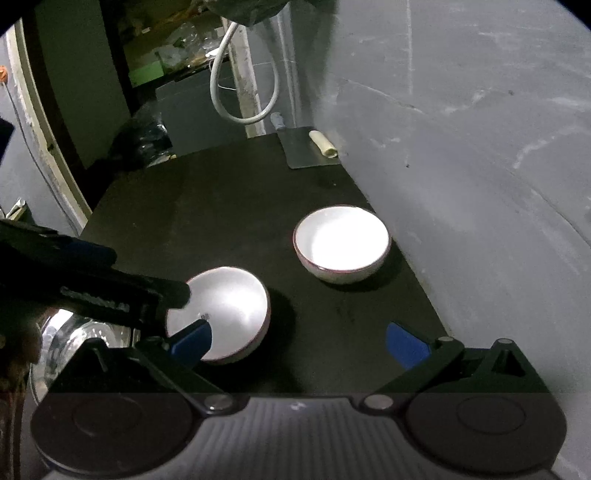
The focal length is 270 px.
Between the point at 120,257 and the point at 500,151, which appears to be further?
the point at 120,257

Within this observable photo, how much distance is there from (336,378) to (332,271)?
0.08 metres

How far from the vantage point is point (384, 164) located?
26.8 cm

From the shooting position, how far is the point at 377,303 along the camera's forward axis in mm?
233

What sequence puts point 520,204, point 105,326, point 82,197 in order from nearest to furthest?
point 520,204
point 105,326
point 82,197

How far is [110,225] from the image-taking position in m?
0.39

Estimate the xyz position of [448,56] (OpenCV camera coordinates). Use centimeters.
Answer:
(9.2, -12.3, 11.8)

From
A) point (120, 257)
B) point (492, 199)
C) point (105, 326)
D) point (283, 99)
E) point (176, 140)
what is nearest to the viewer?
point (492, 199)

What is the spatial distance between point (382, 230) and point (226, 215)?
0.672 ft

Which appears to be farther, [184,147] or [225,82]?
[184,147]

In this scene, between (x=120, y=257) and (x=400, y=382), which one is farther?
(x=120, y=257)

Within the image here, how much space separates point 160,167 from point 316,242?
43.9cm

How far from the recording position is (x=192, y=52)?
1375mm

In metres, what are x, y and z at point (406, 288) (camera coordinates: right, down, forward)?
(0.098, 0.030, 0.240)

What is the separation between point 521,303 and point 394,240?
0.573 feet

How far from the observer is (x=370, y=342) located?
208mm

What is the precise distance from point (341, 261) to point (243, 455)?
0.687 feet

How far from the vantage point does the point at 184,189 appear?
1.376ft

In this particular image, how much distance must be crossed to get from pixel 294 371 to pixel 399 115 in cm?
23.0

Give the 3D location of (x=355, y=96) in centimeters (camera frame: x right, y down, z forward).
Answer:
(6.5, -18.8, 28.1)

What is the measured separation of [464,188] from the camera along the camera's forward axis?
15.5cm

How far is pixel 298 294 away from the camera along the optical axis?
0.25 meters

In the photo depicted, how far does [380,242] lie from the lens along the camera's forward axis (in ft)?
0.77
